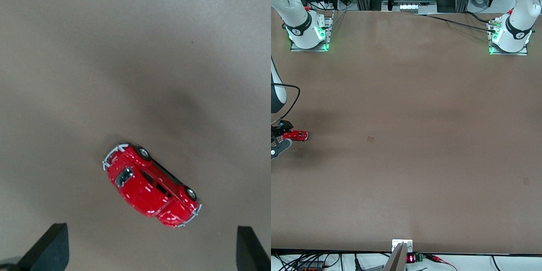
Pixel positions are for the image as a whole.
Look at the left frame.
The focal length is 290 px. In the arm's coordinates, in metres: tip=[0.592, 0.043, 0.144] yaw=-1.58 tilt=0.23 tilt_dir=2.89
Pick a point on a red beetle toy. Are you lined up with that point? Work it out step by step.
Red beetle toy: pixel (152, 185)
Where the gripper would land: (169, 139)
Error right in the image ≈ -0.016 m
Error up in the image ≈ -0.036 m
Image right, in the arm's axes = (cos(yaw), sin(yaw)) = (cos(-1.58), sin(-1.58)) = (-0.009, -1.000)
Image up, in the arm's axes = (-sin(yaw), cos(yaw)) = (1.000, -0.009)
Move = error right · image right + error up · image up = -0.016 · (-0.009, -1.000) + (-0.036) · (1.000, -0.009) = (-0.036, 0.016) m
Target = tip + move = (0.592, 0.043) + (-0.036, 0.016) = (0.556, 0.059) m
Length of the move = √((-0.036)² + 0.016²) = 0.039 m
Lined up (within 0.02 m)? 0.039 ≥ 0.02, so no
